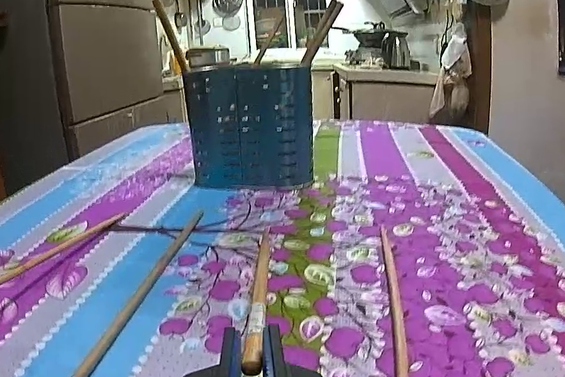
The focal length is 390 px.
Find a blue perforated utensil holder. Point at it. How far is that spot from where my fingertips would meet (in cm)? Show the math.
Where the fingertips would meet: at (255, 354), depth ≈ 12.9 cm
Blue perforated utensil holder: at (251, 118), depth ≈ 41.6 cm
Forward = object depth - fingertip depth = 41.6 - 12.9 = 28.7 cm
Right of the fingertips ≈ -0.3 cm
Down from the fingertips ≈ -17.6 cm
Straight-line distance = √(forward² + right² + down²) = √(28.7² + (-0.3)² + (-17.6)²) = 33.7 cm
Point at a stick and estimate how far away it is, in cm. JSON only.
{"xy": [91, 361], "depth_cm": 21.4}
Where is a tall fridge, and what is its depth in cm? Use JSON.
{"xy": [98, 69], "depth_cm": 102.3}
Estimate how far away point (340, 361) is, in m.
0.21
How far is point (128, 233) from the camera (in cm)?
37.7
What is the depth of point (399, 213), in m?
0.37
